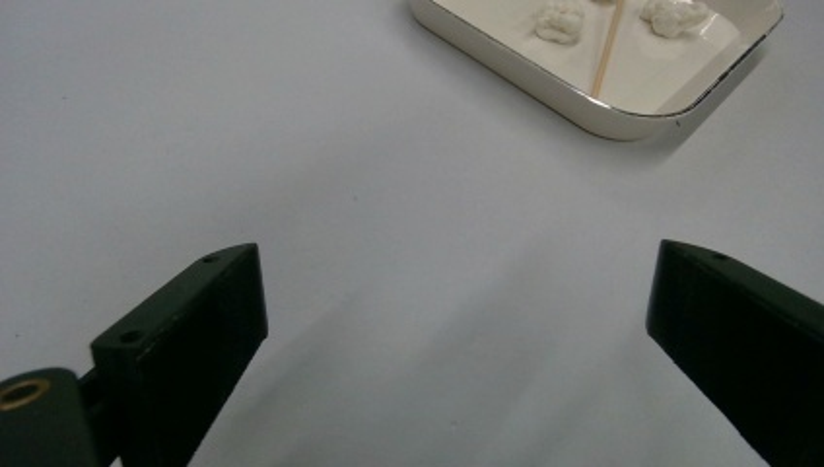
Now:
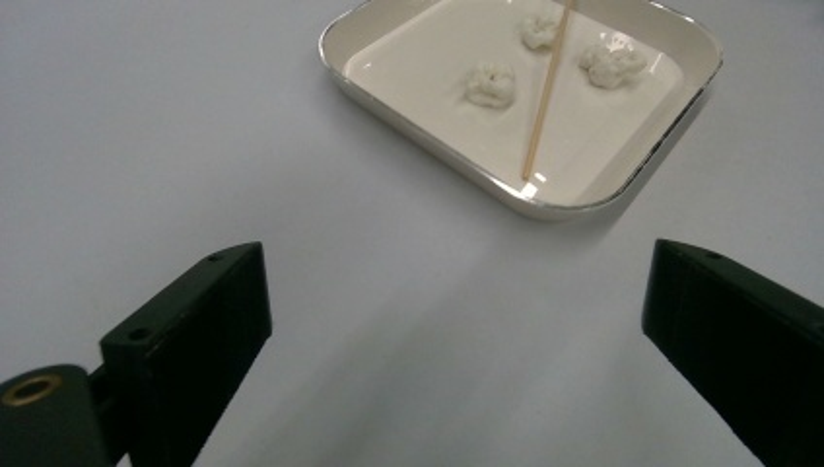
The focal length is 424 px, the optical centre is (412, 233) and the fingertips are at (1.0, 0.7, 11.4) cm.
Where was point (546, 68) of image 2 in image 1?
[610, 16]
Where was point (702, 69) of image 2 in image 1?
[761, 24]
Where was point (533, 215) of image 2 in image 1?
[601, 130]
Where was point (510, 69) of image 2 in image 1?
[579, 8]
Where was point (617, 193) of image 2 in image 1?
[687, 109]
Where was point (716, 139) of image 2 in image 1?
[772, 88]
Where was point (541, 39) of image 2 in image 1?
out of view
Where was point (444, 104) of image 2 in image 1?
[514, 35]
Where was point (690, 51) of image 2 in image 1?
[748, 11]
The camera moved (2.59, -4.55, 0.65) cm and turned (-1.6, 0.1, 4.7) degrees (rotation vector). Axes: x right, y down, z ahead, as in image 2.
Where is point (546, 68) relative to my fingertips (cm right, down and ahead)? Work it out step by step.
In image 1: (610, 16)
Lens distortion: small
Without the rotation = (610, 16) rotated by (1.6, -0.1, -4.7) degrees = (593, -15)
Parallax in y = -15 − 68 = -83 px
Pixels from centre = -15 − 233 = -248 px
Depth = (focal length × move down − pixels from centre × move ahead) / parallax = (424 × (-4.55) − (-248) × 0.65) / (-83) = (-1929.2 − (-161.2)) / (-83) = -1768 / (-83) = 21.3 cm
Right of the camera = (x − centre x) × depth / focal length = (546 − 412) × 21.3 / 424 = 6.7 cm
Down from the camera = (y − centre y) × depth / focal length = (68 − 233) × 21.3 / 424 = -8.3 cm
Offset = (right, down, depth) − fingertips = (6.7, -8.3, 21.3) − (1.0, 0.7, 11.4) = (5.7, -9.0, 9.9) cm
Between the fingers? no
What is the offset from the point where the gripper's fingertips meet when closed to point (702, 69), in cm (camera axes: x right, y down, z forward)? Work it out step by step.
In image 1: (761, 24)
Lens distortion: small
Without the rotation = (761, 24) rotated by (1.6, -0.1, -4.7) degrees = (746, -19)
Parallax in y = -19 − 69 = -88 px
Pixels from centre = -19 − 233 = -252 px
Depth = (focal length × move down − pixels from centre × move ahead) / parallax = (424 × (-4.55) − (-252) × 0.65) / (-88) = (-1929.2 − (-163.8)) / (-88) = -1765.4 / (-88) = 20.1 cm
Right of the camera ≈ 13.9 cm
Down from the camera ≈ -7.9 cm
Offset = (right, down, depth) − fingertips = (13.9, -7.9, 20.1) − (1.0, 0.7, 11.4) = (12.9, -8.6, 8.7) cm
Between the fingers? no
